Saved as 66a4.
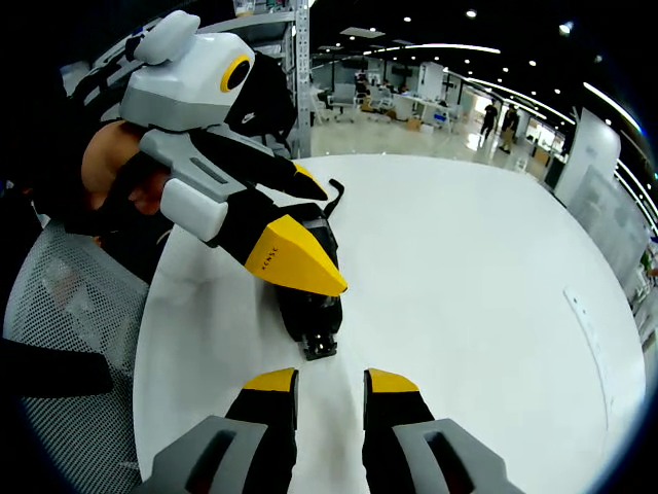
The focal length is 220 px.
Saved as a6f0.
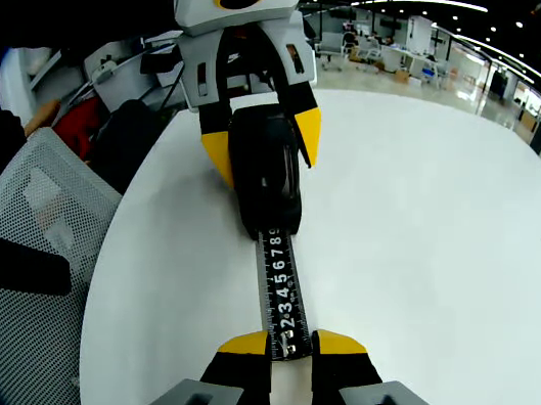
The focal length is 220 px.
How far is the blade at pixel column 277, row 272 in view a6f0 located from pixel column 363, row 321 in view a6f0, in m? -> Looks like 0.07 m.
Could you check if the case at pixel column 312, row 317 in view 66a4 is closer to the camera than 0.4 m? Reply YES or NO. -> YES
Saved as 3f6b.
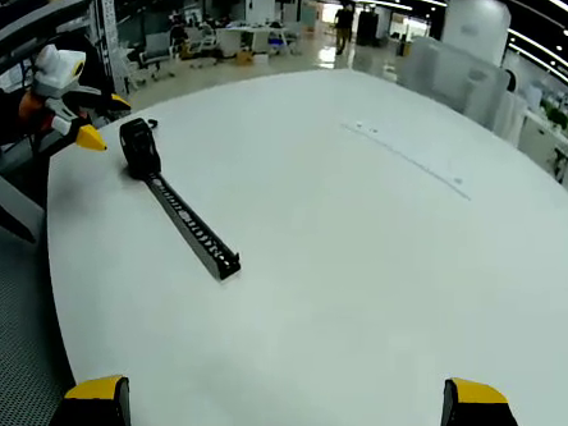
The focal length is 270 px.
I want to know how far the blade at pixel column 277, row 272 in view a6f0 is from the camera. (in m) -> Estimated at 0.14 m.
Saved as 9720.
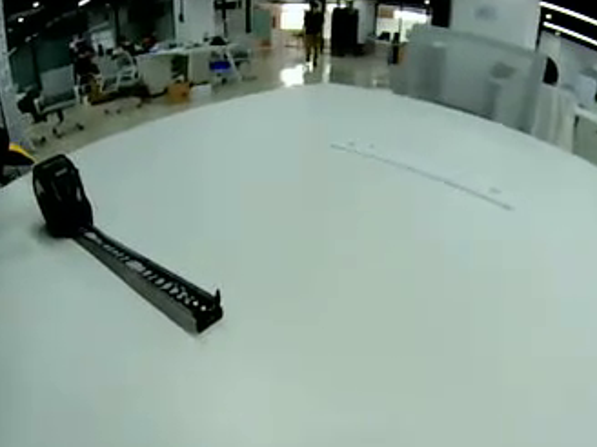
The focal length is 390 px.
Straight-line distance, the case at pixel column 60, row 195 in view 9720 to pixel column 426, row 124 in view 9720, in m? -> I get 0.65 m.
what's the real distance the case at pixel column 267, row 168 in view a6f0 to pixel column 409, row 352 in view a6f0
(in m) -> Just about 0.16 m.
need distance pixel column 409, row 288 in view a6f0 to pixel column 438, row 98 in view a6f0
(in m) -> About 3.88 m, straight-line.
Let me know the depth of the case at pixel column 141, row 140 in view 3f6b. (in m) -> 0.37 m.
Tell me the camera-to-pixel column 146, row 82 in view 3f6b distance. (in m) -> 3.38 m from the camera.
